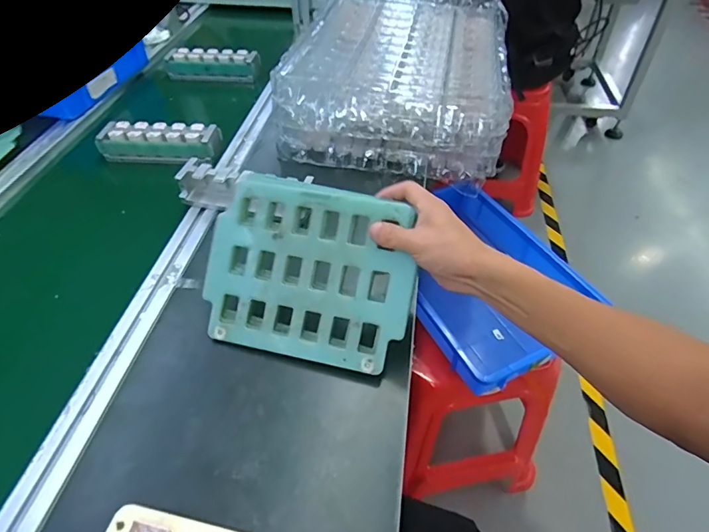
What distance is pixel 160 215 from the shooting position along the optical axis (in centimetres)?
93.8

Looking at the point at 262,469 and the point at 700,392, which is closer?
the point at 700,392

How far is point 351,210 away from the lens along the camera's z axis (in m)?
0.485

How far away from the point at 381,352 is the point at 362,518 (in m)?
0.152

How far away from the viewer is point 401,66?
2.483 feet

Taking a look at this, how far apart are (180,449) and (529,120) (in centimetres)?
150.7

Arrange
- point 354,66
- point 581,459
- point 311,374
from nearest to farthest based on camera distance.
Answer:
point 311,374, point 354,66, point 581,459

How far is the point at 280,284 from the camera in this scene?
49.7 cm

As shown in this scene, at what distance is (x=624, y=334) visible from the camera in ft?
1.237

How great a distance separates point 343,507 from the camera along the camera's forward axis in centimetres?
39.5

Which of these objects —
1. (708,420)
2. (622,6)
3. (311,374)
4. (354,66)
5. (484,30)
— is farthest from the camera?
(622,6)

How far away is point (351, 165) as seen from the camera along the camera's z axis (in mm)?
738

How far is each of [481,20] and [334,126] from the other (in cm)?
48.4

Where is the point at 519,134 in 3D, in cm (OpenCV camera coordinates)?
(59.0, -46.8, 162.4)

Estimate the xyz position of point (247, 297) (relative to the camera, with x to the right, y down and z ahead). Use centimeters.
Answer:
(-11.8, 3.5, 50.3)

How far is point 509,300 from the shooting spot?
0.423 metres

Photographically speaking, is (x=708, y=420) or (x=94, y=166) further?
(x=94, y=166)

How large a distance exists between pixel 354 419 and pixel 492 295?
17.9cm

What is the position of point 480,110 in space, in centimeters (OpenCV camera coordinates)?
(18.1, -22.4, 65.4)

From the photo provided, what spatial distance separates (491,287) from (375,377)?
14.9 centimetres

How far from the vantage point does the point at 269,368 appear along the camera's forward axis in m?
0.482

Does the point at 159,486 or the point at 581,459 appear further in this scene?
the point at 581,459

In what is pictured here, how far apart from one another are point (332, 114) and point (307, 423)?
1.478ft
